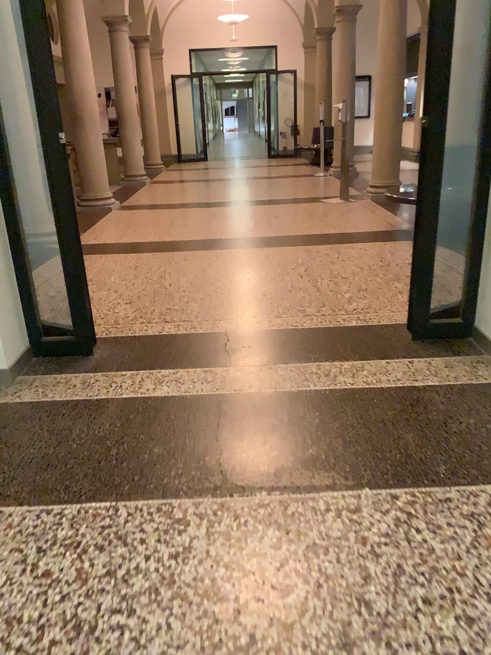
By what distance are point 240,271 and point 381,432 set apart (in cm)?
252

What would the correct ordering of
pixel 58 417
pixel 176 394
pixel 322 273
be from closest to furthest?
1. pixel 58 417
2. pixel 176 394
3. pixel 322 273

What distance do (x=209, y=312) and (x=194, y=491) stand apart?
1841 mm

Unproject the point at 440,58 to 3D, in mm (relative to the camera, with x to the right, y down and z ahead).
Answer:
(952, -1273, 2656)

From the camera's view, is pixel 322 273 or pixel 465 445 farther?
pixel 322 273

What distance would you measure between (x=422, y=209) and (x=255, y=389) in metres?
1.30

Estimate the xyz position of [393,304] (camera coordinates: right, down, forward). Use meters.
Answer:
(1.00, -0.11, 3.66)

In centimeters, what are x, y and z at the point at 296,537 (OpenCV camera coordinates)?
(16, 67, 170)

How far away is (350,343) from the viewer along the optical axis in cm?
309

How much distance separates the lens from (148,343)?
10.5ft

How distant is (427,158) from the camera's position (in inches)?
109

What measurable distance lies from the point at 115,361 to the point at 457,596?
6.69ft

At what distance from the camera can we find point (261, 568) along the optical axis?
1.59 metres

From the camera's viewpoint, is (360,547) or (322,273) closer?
(360,547)

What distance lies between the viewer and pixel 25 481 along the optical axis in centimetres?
201

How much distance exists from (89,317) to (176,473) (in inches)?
59.5

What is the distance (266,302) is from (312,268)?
880 millimetres

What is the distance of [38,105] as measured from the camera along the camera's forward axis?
2.58 meters

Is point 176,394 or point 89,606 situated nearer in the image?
point 89,606

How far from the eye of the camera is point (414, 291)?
3041mm

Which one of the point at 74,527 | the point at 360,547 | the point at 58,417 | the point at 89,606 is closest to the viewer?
the point at 89,606

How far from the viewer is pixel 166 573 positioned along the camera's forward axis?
1584 millimetres

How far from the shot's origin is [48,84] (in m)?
2.59
